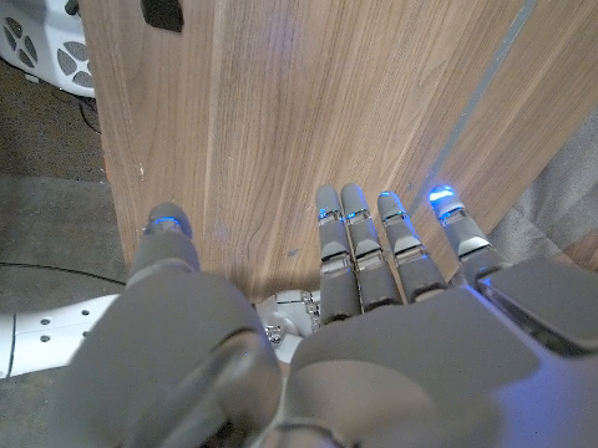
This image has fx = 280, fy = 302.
measured depth of the spot at pixel [87, 153]: 45.9 inches
the spot at pixel [285, 162] to the spot at pixel [253, 214] dist: 3.6 inches
lens-to-spot at pixel [227, 265] distance: 18.8 inches
the spot at pixel [285, 162] distance to camera: 15.1 inches
estimated depth of the spot at pixel [465, 72]: 14.5 inches
